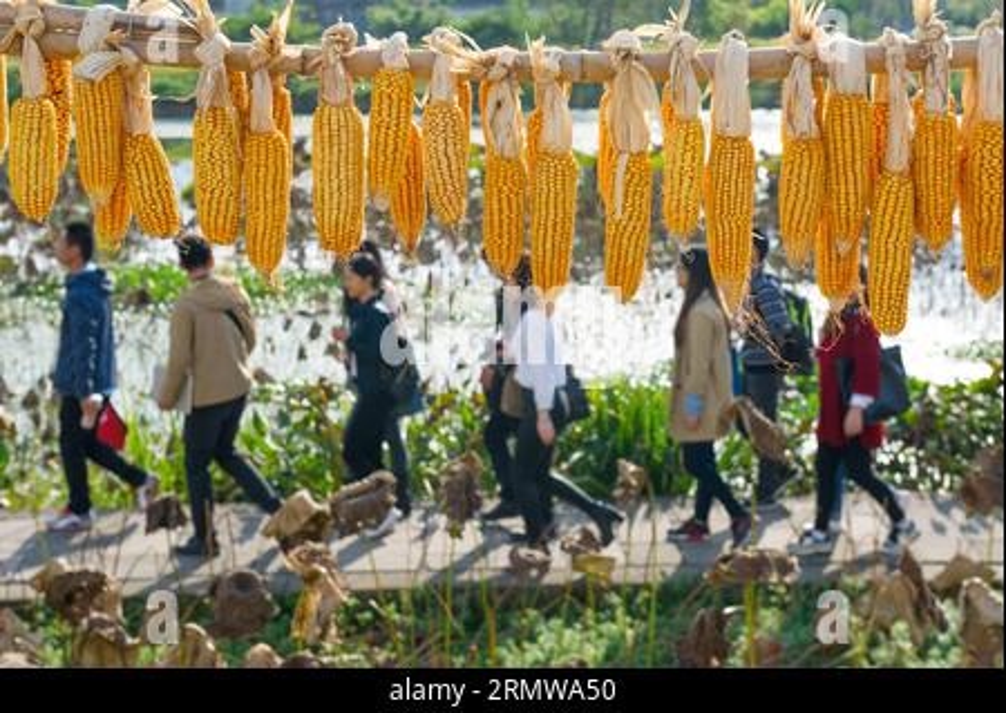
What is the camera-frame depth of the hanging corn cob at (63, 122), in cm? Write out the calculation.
Edges: (60, 57), (60, 173)
True size parallel to the image plane ~ 15.9 cm
Size in pixels = 173 - 57 = 116 px
Focal length ~ 3520 px
Distance from the camera = focal length * true size / size in pixels = 3520 * 15.9 / 116 = 482.5 cm
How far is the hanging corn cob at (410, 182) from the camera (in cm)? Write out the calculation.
Edges: (412, 123), (411, 254)
True size parallel to the image plane ~ 18.0 cm
Size in pixels = sqrt((412 - 411)**2 + (254 - 123)**2) = 131 px
Distance from the camera = focal length * true size / size in pixels = 3520 * 18.0 / 131 = 483.7 cm
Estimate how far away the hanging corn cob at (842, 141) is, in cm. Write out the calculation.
Edges: (842, 33), (849, 248)
True size parallel to the image plane ~ 28.3 cm
Size in pixels = sqrt((849 - 842)**2 + (248 - 33)**2) = 215 px
Distance from the camera = focal length * true size / size in pixels = 3520 * 28.3 / 215 = 463.3 cm
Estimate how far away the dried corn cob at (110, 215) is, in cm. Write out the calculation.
Edges: (119, 178), (119, 249)
True size parallel to the image plane ~ 9.8 cm
Size in pixels = 249 - 178 = 71 px
Distance from the camera = focal length * true size / size in pixels = 3520 * 9.8 / 71 = 485.9 cm
